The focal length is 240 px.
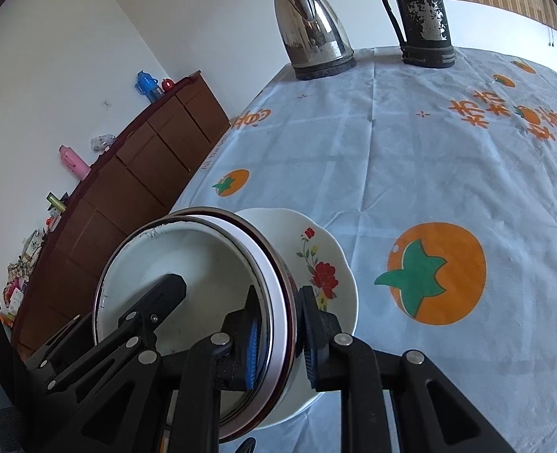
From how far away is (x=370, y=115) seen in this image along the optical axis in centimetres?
30.9

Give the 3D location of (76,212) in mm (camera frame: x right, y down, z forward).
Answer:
(-1392, -106, 1209)

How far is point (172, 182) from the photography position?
192.3cm

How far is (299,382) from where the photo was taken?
114 mm

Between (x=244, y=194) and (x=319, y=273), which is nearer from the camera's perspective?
(x=319, y=273)

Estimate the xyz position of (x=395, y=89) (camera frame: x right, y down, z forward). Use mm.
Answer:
(205, -240, 332)

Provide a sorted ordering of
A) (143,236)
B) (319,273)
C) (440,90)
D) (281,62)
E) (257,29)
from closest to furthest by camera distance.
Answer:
(143,236) < (319,273) < (440,90) < (257,29) < (281,62)

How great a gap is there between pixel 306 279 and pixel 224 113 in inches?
101.43

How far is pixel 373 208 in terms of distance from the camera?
0.217m

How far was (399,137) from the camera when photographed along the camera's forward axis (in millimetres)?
259

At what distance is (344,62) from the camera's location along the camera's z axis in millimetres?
443

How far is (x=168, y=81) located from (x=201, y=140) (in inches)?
29.54

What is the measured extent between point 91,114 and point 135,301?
2346mm

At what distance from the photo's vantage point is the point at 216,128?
228.5cm

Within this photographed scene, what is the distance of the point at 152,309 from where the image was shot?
11.2 centimetres

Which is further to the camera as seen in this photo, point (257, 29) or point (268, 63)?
point (268, 63)

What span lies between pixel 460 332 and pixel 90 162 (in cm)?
241.2

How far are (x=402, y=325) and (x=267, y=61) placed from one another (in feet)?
7.073

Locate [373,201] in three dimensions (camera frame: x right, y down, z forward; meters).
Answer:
(0.094, -0.025, 0.221)

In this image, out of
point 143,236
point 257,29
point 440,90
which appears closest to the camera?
point 143,236

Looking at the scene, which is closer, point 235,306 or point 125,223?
point 235,306

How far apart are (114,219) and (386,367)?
75.12 inches

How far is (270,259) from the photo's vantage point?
0.331 ft
